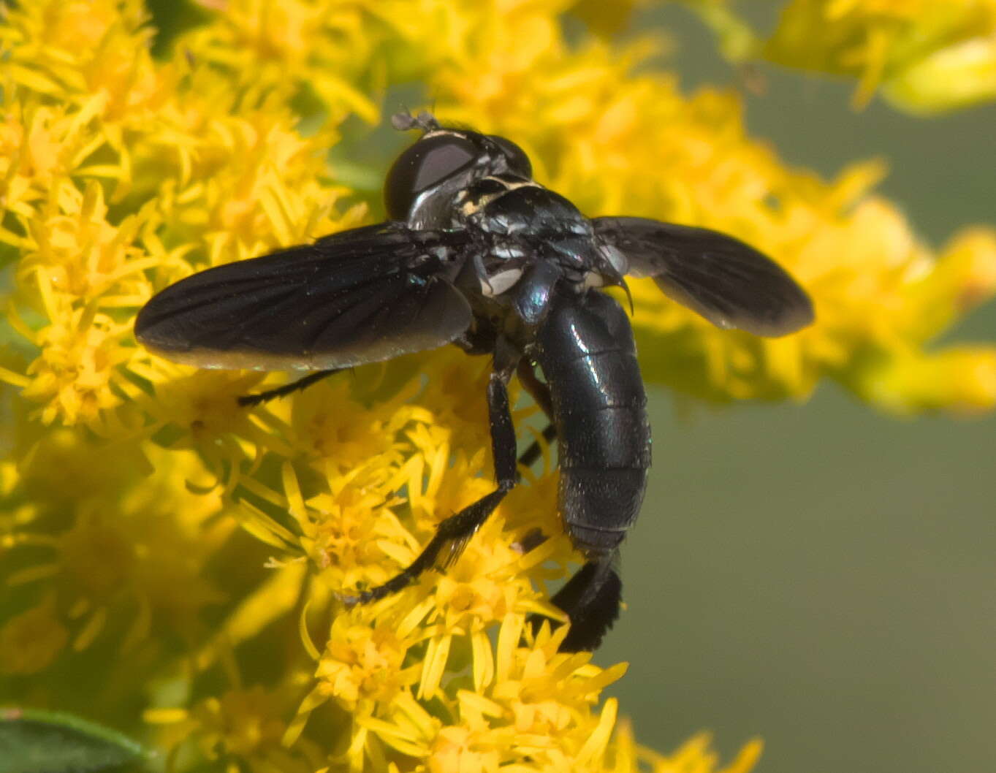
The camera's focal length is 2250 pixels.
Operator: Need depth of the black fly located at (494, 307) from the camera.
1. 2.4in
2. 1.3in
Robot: 1.
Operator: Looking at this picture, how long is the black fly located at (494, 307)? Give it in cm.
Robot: 1.7cm
